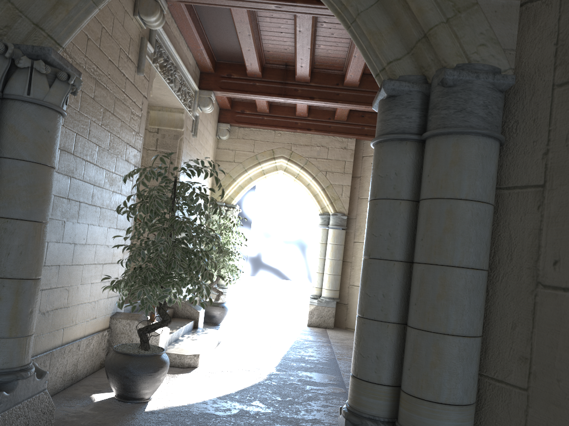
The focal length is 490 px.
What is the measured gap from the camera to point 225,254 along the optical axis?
6.33 metres

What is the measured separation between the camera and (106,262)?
12.3 feet

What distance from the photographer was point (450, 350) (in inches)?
65.4

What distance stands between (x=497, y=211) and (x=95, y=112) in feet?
8.57

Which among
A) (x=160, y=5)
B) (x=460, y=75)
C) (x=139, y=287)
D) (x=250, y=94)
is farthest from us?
(x=250, y=94)

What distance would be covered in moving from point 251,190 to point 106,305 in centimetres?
586

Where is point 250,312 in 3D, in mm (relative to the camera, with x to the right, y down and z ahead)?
(-587, 1309, 8449)

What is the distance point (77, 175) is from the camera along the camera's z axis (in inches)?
122

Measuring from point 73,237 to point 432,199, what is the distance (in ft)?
7.68

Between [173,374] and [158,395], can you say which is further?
[173,374]

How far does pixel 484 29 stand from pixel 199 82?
4.77m

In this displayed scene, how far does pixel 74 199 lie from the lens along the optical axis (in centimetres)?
311

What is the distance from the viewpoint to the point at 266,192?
9.46 meters

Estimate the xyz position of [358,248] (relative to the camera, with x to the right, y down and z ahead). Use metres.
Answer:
(1.13, 0.20, 7.58)

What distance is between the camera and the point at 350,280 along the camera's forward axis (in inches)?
300

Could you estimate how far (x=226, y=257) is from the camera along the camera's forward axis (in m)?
6.41

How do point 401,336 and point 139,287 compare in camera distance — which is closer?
point 401,336

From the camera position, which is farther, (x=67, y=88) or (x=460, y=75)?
(x=67, y=88)

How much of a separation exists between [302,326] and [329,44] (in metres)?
4.03

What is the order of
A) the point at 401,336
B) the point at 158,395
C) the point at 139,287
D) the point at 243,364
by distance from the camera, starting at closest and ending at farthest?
the point at 401,336
the point at 139,287
the point at 158,395
the point at 243,364

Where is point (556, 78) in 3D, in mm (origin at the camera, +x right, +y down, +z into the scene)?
(913, -529, 1652)

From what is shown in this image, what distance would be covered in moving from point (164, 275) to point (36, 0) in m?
1.67

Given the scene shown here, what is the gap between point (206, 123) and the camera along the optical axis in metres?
6.74
